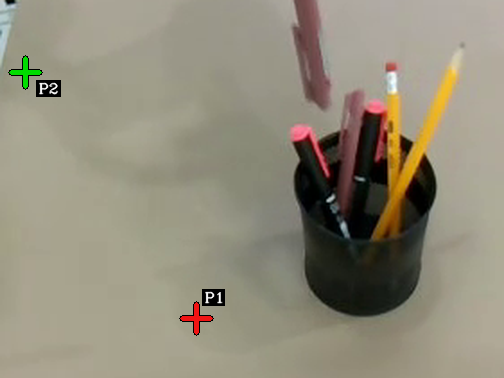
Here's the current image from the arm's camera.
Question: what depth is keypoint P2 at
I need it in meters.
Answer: 0.629

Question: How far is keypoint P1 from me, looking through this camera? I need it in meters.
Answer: 0.448

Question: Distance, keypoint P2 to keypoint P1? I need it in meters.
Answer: 0.337

